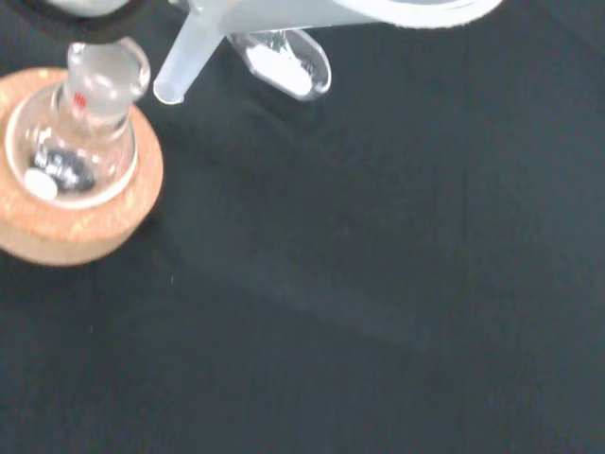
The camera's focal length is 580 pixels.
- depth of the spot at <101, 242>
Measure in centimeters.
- The spot at <101, 242> sits about 24.2 cm away.
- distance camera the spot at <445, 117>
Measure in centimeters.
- The spot at <445, 117> sits about 44.6 cm away.
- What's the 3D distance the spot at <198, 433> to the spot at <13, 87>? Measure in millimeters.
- Straight line: 167 mm.
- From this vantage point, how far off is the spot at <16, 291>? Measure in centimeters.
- Its depth is about 24.0 cm.
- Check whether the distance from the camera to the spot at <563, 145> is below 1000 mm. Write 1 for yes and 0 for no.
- 1
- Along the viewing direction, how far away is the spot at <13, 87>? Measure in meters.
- It's roughly 0.239 m from the lens.
